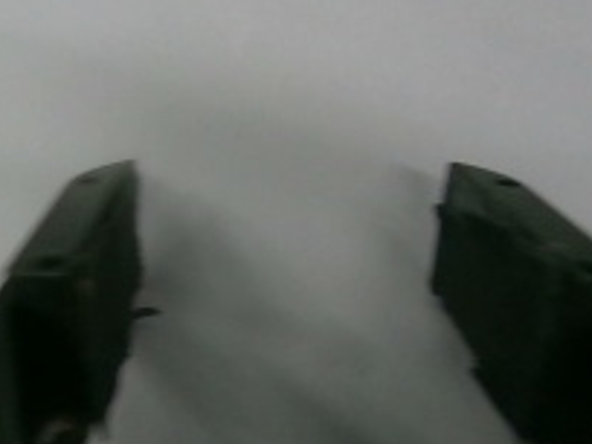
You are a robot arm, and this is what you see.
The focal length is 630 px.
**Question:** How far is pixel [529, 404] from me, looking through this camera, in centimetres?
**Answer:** Approximately 7.4 centimetres

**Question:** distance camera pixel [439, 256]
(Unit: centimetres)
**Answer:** Approximately 10.9 centimetres

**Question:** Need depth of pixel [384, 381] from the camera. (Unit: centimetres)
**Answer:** Approximately 10.7 centimetres

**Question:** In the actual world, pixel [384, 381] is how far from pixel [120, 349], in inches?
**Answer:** Approximately 1.8 inches

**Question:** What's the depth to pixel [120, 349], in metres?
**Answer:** Approximately 0.082 metres

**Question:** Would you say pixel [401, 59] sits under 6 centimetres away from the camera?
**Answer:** No

